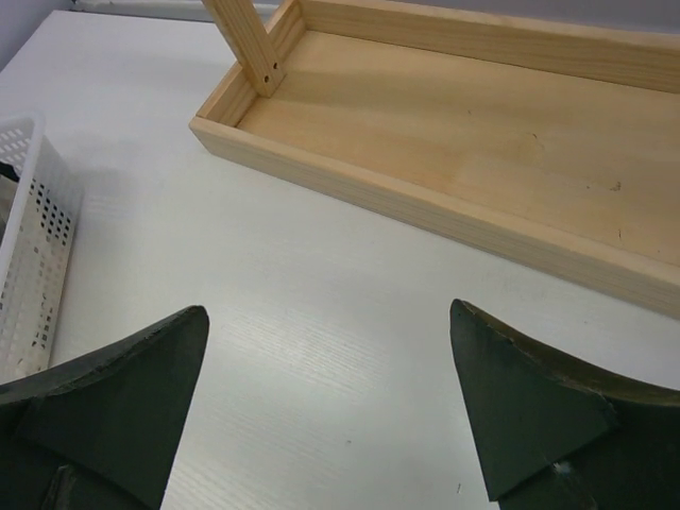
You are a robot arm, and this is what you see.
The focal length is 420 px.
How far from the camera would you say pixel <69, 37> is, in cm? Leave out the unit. 72
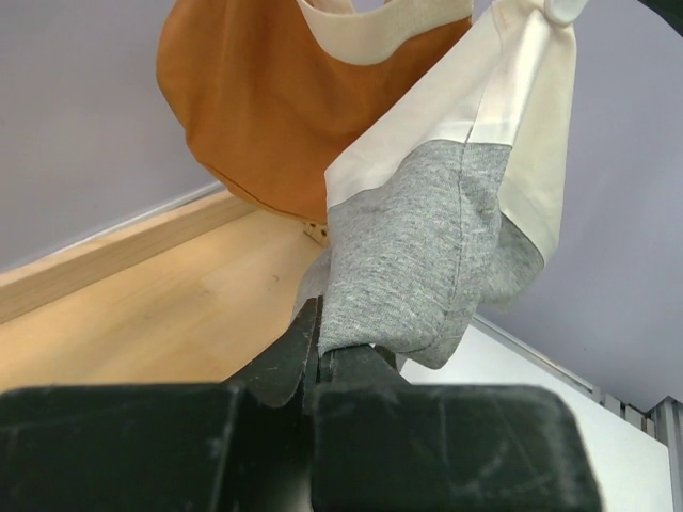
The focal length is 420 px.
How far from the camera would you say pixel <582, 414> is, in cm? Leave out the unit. 53
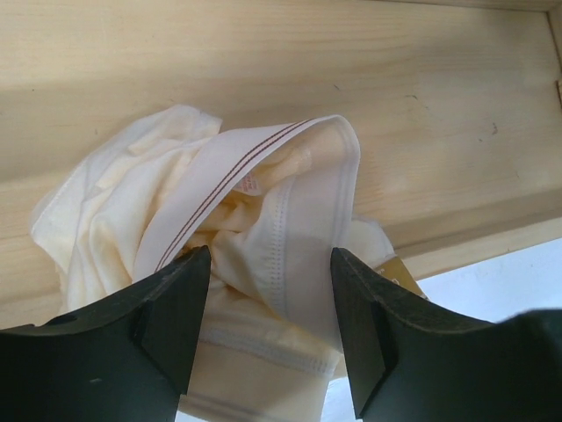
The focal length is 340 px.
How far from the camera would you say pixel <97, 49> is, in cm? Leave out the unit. 19
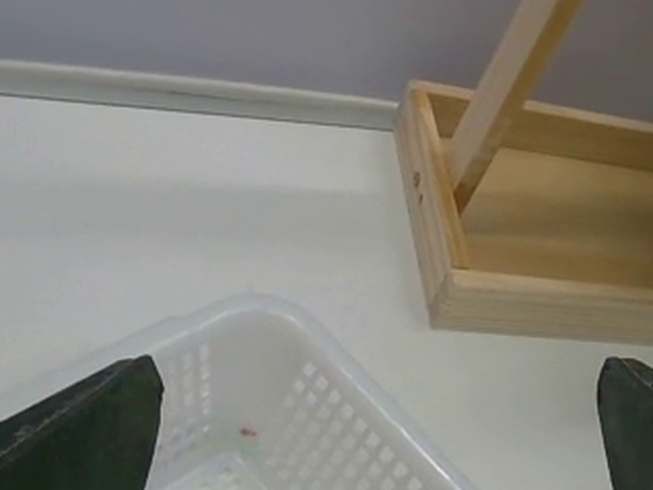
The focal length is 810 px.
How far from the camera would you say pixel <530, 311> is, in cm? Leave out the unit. 58
